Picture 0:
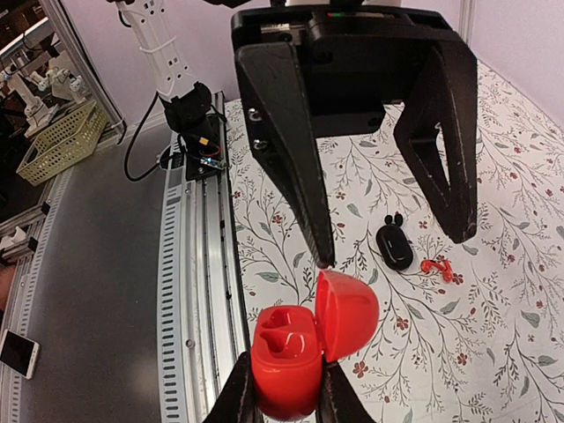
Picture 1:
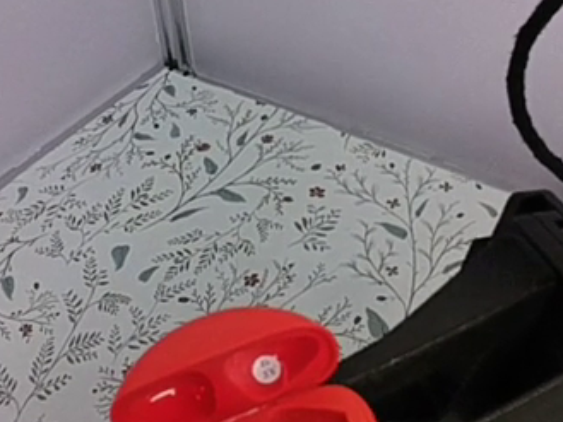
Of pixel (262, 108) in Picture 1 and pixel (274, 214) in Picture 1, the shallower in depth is pixel (274, 214) in Picture 1.
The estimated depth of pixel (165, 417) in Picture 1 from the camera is 109mm.
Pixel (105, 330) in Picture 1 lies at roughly 494mm from the camera.
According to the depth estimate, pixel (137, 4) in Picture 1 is 741mm from the camera.
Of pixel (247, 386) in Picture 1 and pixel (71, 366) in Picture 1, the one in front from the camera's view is pixel (247, 386) in Picture 1.
